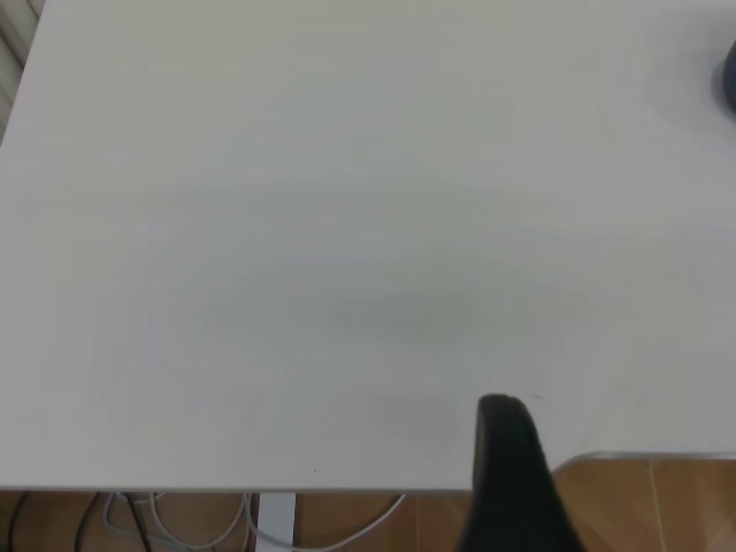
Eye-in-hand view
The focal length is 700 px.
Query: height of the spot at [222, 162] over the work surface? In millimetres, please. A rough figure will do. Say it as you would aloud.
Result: Zero millimetres
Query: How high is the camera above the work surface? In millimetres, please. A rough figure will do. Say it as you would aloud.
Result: Four hundred sixty millimetres
